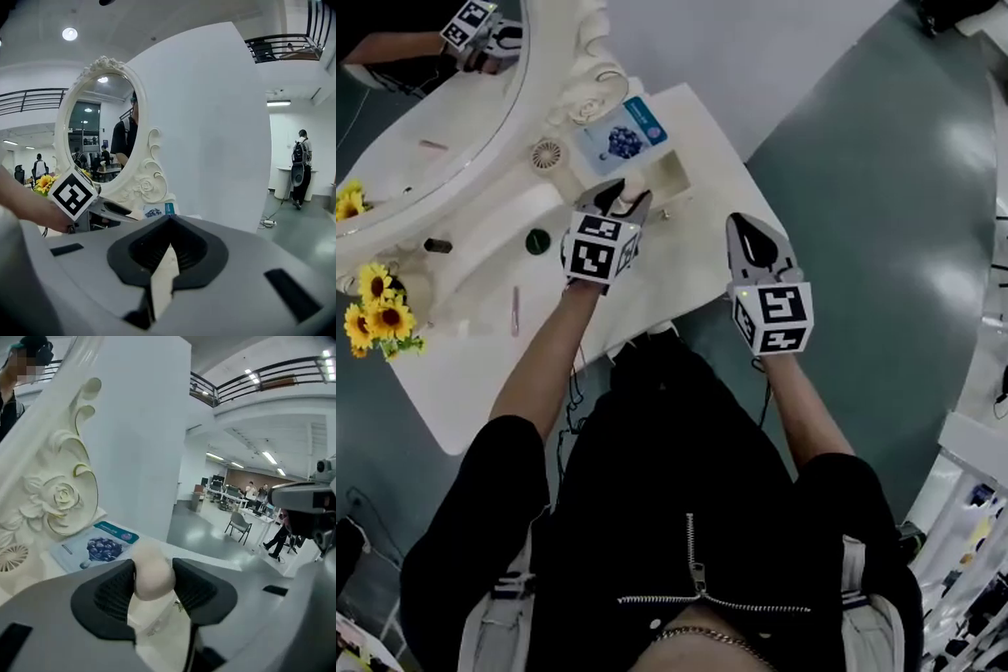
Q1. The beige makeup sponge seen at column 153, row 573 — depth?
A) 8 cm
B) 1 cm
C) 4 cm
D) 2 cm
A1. A)

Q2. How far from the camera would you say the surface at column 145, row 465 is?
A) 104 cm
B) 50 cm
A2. B)

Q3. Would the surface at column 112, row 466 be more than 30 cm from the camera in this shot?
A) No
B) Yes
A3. B)

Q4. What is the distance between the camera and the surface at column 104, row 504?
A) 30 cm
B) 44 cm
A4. B)

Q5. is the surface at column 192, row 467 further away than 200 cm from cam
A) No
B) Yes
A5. B)

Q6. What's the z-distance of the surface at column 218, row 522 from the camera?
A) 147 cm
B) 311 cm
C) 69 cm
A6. B)

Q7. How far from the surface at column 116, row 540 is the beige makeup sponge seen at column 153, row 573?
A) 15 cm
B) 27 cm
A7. A)

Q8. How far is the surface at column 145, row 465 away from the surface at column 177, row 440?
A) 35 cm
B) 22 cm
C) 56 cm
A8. B)

